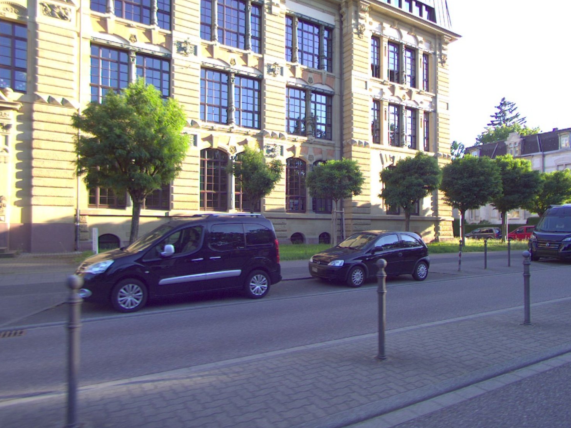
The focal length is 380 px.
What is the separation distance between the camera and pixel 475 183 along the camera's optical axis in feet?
77.1

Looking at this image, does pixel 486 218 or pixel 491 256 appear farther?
pixel 486 218

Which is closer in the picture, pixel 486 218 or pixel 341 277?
pixel 341 277

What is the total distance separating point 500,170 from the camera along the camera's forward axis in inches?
1028

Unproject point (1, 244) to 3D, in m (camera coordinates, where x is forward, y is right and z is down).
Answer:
(14.90, -11.34, 1.17)

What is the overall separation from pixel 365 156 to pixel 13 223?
20.7 m

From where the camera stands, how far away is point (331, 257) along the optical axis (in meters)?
10.1

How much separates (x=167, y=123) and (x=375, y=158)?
17.3m

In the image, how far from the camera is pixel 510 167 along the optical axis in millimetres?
26396

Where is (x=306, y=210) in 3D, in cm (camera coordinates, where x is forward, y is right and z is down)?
(2500, 135, -22)

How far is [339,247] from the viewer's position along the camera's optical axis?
10382 millimetres

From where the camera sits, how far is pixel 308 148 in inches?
998

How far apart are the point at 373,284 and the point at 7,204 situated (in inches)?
624

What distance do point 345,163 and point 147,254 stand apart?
13.1m

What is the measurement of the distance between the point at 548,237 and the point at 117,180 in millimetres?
17618

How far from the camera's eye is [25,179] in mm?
16603

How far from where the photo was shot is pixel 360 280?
1044cm

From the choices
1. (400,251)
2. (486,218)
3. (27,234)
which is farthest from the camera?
(486,218)

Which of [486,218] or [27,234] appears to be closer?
[27,234]

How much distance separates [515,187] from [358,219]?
1073 cm

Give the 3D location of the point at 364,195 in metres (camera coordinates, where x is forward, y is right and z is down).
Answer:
(26.35, 5.46, -1.24)

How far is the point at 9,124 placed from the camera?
16.3 meters

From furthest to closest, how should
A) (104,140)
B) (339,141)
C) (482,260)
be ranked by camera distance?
(339,141) > (482,260) > (104,140)
